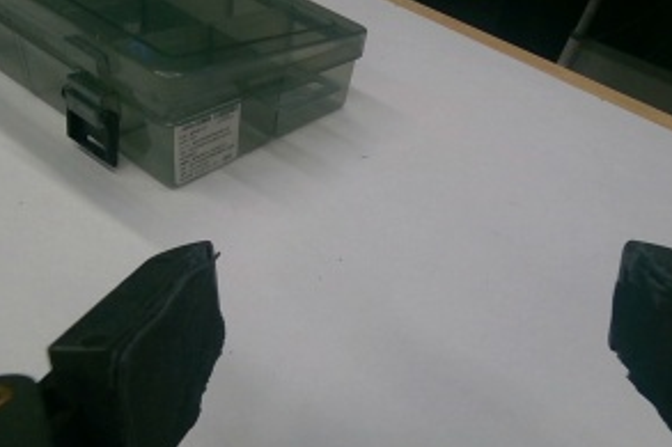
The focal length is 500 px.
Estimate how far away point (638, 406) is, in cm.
18.1
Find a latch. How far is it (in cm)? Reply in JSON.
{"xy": [92, 115], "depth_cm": 19.3}
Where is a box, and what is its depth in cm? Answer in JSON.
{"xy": [186, 60], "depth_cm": 18.6}
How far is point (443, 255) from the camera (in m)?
0.22
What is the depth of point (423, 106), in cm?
32.0
